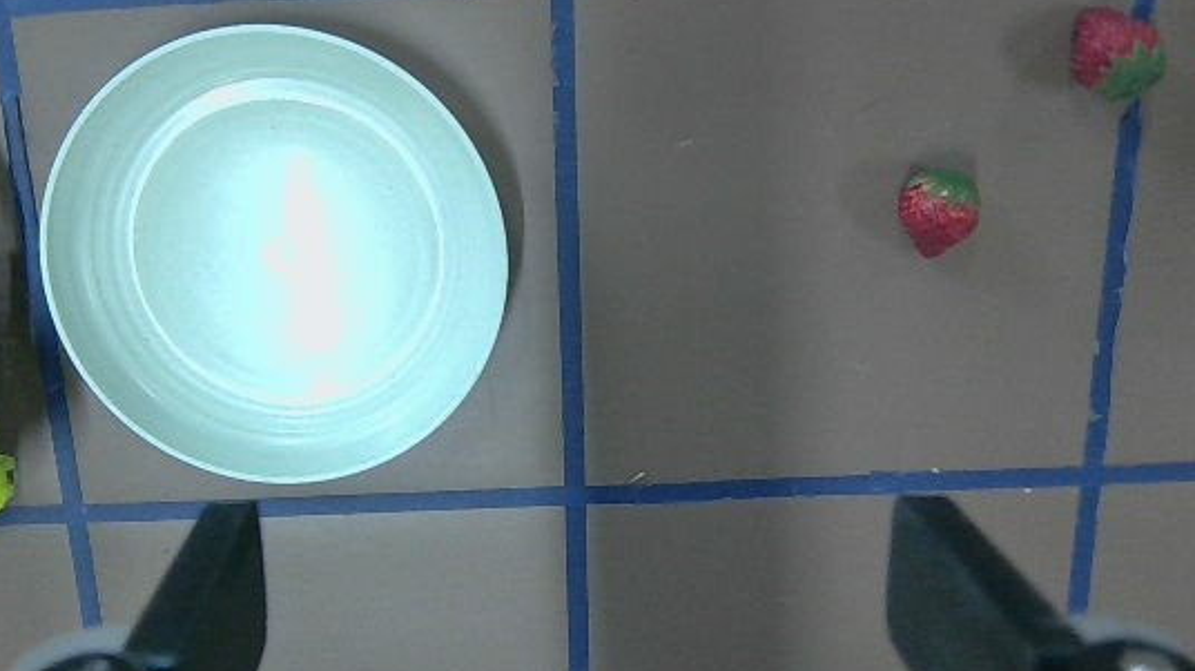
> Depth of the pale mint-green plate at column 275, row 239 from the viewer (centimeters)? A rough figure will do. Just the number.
45
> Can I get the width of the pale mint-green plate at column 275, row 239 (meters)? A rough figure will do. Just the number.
0.20
